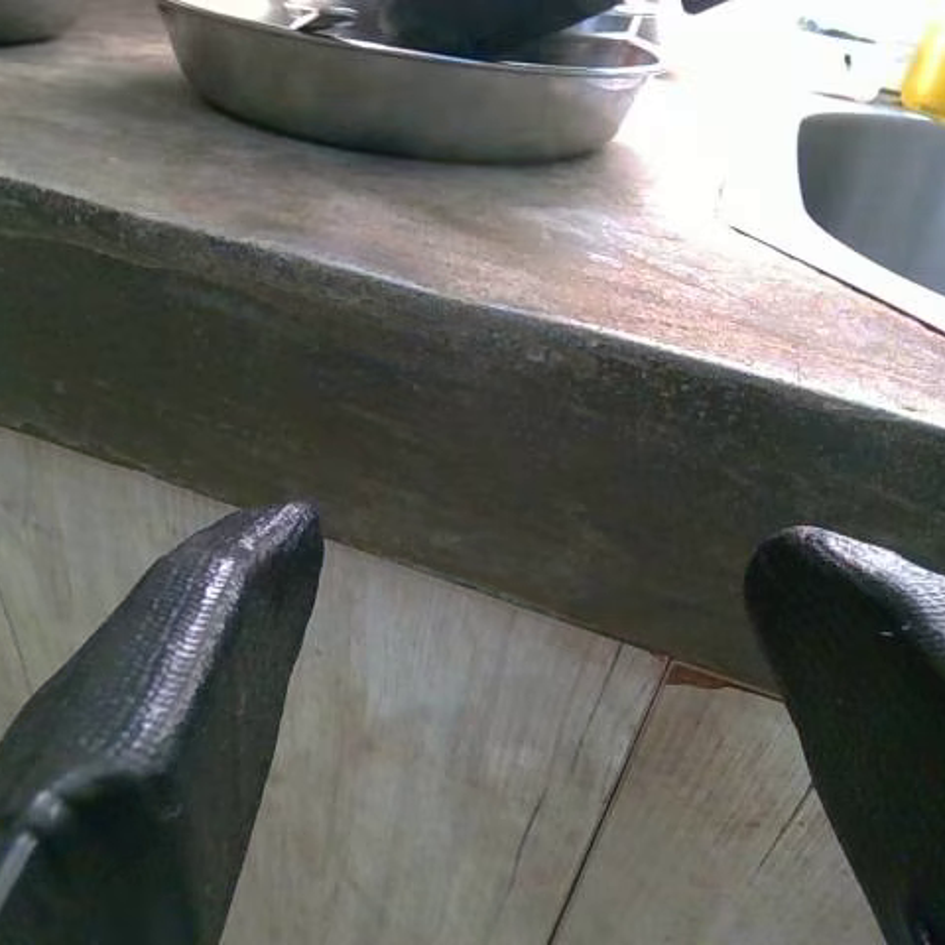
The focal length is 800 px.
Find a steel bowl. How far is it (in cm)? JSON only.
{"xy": [333, 89], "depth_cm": 23.0}
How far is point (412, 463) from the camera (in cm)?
19.0
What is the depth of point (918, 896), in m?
0.068
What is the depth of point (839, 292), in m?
0.203
